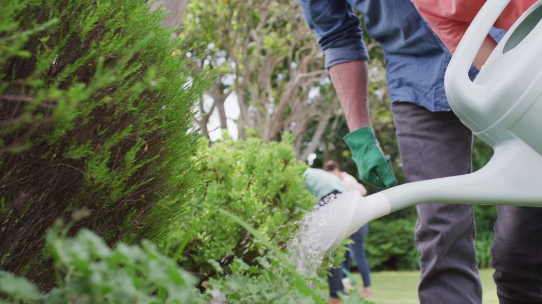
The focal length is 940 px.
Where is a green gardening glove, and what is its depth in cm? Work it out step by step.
Position in the image: (370, 158)
Opposite edges: (354, 131), (387, 187)
Span in pixels = sqrt((387 - 354)**2 + (187 - 131)**2) = 65 px
Physical span ~ 19.5 cm
Depth = focal length * physical span / span in pixels = 940 * 19.5 / 65 = 282.0 cm
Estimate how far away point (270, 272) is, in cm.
197.2
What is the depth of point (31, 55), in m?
1.851
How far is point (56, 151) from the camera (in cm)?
188.4
